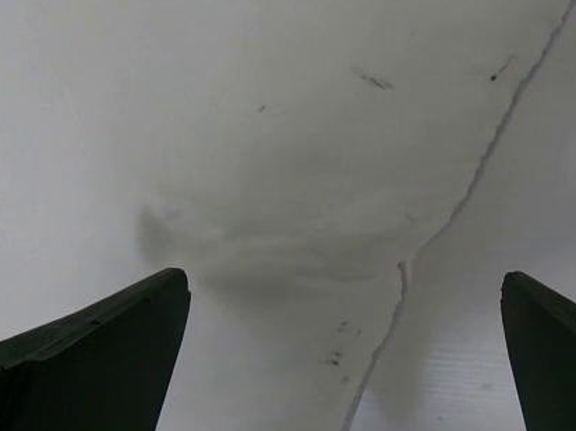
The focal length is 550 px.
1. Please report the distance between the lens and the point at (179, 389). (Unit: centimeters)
around 19.6 cm
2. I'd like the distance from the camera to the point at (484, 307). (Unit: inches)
around 11.9 in
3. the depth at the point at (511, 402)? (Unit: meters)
around 0.302 m
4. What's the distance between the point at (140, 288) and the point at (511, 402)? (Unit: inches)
around 9.9 in
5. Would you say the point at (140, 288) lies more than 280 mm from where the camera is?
no
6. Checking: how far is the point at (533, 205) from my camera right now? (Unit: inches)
around 11.0 in
